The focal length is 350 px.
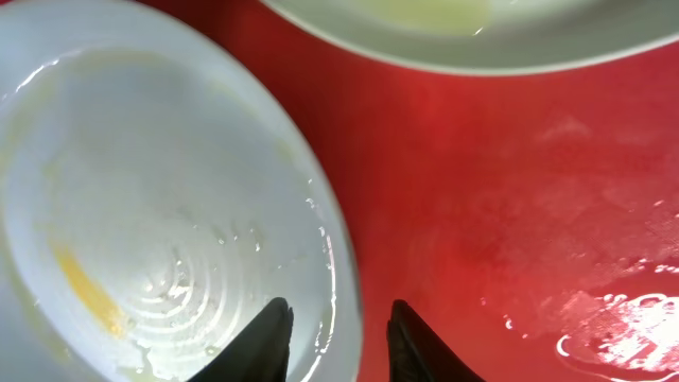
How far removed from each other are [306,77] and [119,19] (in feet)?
0.209

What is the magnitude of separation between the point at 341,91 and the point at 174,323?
0.106 m

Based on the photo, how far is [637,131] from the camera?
0.089 m

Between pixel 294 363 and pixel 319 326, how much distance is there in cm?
1.8

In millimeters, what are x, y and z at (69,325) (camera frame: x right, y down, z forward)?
(-113, 57, 144)

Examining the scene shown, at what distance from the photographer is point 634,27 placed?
0.077 meters

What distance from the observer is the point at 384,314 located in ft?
0.387

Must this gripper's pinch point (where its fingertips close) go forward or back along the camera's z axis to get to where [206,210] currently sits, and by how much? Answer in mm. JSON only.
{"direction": "forward", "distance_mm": 24}

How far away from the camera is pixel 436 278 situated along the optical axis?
111mm

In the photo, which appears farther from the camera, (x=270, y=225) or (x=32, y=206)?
(x=32, y=206)

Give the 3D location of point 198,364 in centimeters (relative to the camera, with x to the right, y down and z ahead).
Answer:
(-5.4, 6.9, 13.4)

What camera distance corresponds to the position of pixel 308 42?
0.107 metres

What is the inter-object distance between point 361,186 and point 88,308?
124 millimetres

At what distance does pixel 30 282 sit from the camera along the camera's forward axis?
5.75 inches

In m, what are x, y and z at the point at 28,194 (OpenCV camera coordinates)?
(-0.125, 0.002, 0.138)

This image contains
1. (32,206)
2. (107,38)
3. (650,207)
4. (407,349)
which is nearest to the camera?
(407,349)

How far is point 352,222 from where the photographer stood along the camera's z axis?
114 mm

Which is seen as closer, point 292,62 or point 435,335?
point 435,335

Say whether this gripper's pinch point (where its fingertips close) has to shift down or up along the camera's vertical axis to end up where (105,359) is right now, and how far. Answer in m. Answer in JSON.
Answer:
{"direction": "down", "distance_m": 0.036}

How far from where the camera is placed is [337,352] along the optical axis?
4.63 inches

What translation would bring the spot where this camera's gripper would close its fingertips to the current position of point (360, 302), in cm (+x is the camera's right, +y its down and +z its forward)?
(0.8, 0.3, 2.2)

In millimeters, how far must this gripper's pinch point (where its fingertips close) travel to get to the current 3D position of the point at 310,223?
30

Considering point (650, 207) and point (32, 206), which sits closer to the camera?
point (650, 207)

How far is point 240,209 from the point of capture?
0.115 m

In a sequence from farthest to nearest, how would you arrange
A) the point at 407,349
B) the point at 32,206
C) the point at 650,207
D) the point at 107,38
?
the point at 32,206, the point at 107,38, the point at 650,207, the point at 407,349

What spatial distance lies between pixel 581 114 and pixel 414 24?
51 mm
